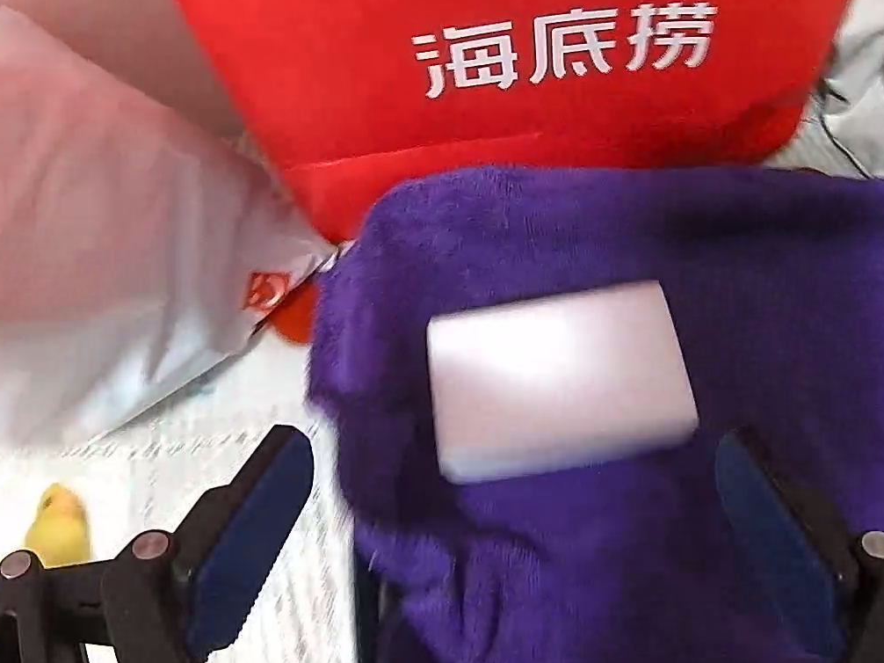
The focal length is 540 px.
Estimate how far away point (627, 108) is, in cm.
18.4
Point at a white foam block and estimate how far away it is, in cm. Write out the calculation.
Position in the image: (555, 381)
Edges: (433, 404), (683, 360)
Size in the image = sqrt((683 - 433)^2 + (404 - 360)^2) = 254 px
Actual size ≈ 8.0 cm
Depth = focal length * actual size / size in the image = 540 * 8.0 / 254 = 17.0 cm
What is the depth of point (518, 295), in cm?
20.7
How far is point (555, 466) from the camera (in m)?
0.171
